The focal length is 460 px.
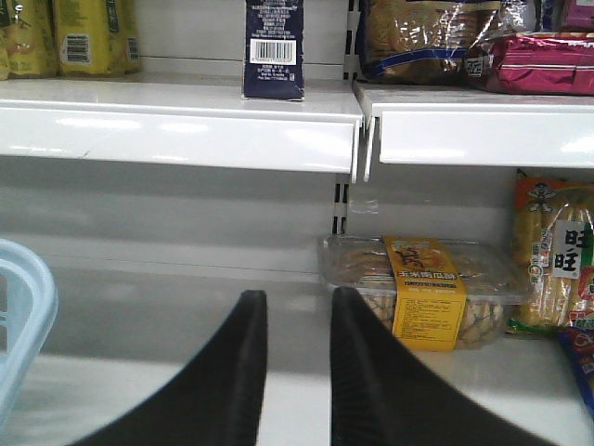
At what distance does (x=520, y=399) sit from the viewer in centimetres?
47.3

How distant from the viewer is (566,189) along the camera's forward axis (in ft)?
1.854

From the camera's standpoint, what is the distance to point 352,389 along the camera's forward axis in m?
0.088

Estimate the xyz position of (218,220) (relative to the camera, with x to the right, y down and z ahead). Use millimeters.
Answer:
(-113, 21, 664)

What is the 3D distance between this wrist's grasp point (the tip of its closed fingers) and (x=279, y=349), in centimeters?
44.1

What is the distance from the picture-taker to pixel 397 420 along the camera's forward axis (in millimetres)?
63

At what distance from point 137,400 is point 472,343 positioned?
0.369m

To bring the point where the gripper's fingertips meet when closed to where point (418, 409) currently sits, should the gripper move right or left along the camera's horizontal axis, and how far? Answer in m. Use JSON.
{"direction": "right", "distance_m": 0.017}

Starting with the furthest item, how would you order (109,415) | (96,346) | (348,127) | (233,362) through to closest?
(96,346), (109,415), (348,127), (233,362)

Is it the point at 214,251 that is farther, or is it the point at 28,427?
the point at 214,251

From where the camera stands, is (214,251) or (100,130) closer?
(100,130)

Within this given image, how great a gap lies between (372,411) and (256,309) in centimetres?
3.9

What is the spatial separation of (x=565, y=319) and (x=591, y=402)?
0.419ft

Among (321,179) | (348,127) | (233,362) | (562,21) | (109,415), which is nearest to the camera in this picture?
(233,362)

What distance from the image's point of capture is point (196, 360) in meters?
0.082

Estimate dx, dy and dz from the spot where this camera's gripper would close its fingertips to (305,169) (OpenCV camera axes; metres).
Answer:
(0.005, -0.051, 0.143)

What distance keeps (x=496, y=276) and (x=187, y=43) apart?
47.2cm

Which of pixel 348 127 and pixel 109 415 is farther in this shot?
pixel 109 415

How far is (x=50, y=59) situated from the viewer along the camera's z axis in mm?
459

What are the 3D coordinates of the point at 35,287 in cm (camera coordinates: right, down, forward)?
(-18.4, 5.7, 32.7)

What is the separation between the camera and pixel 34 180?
66.9cm

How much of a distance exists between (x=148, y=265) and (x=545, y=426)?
1.769ft

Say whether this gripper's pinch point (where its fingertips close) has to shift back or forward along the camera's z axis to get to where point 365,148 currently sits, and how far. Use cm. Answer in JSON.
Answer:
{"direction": "forward", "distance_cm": 14.3}

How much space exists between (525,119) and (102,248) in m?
0.618

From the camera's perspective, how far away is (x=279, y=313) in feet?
2.000

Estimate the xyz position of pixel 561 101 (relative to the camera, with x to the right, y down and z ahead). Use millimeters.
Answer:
(155, -62, 272)

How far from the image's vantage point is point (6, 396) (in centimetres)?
27.7
